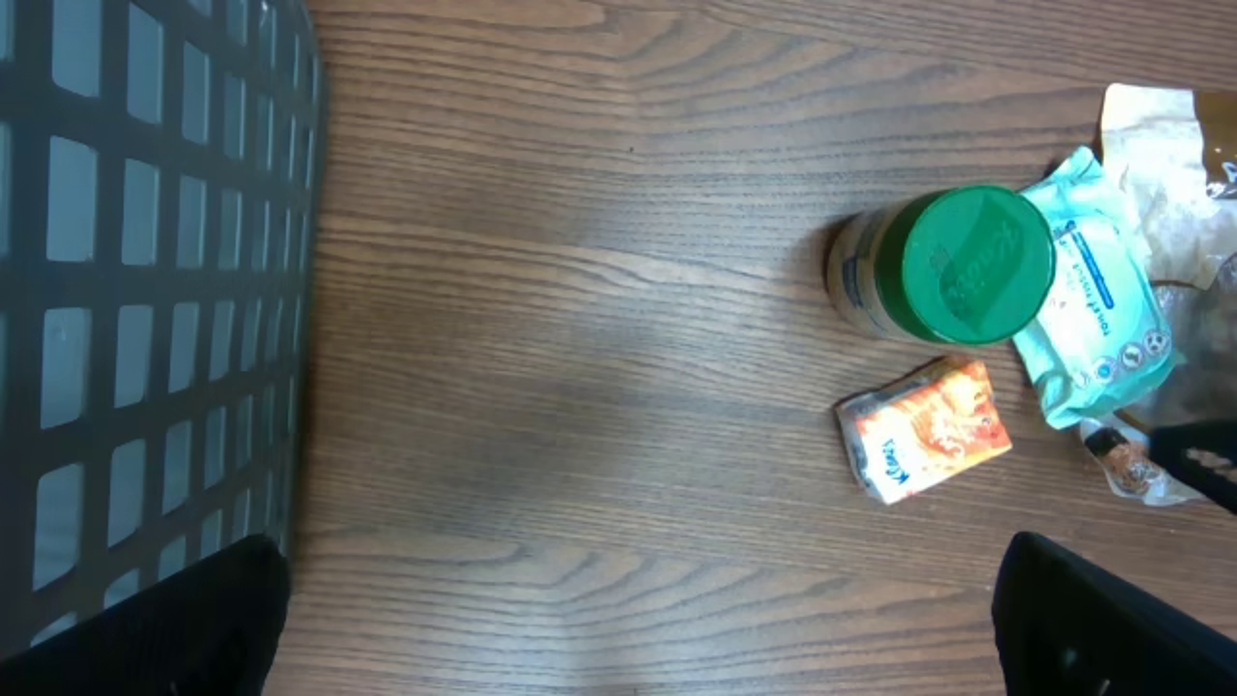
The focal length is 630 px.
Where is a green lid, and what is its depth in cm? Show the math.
Pixel: (963, 258)
Edge pixels: (965, 188), (965, 343)
Size in the image = 343 - 188 = 155 px
Real size ~ 5.9 cm
Distance from the camera = focal length * real size / size in the image = 630 * 5.9 / 155 = 24.0 cm
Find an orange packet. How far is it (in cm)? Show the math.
Pixel: (920, 426)
Edge pixels: (851, 459), (993, 398)
Size in the image = sqrt((993 - 851)**2 + (459 - 398)**2) = 155 px
Real size ~ 7.7 cm
Distance from the camera = focal length * real size / size in the image = 630 * 7.7 / 155 = 31.3 cm
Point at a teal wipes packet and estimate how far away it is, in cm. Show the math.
Pixel: (1093, 345)
Edge pixels: (1045, 180), (1114, 408)
Size in the image = sqrt((1114 - 1045)**2 + (408 - 180)**2) = 238 px
Real size ~ 12.4 cm
Distance from the camera = focal length * real size / size in the image = 630 * 12.4 / 238 = 32.8 cm
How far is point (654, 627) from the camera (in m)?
0.35
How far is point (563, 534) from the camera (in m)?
0.34
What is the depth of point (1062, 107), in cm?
33.4
